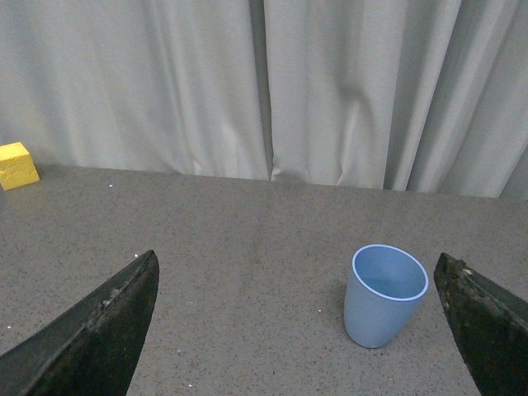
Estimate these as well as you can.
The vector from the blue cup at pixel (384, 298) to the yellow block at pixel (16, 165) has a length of 25.9 in.
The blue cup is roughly 2.9 in across.
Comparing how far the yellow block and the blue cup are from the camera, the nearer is the blue cup.
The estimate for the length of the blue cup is 4.6 in.
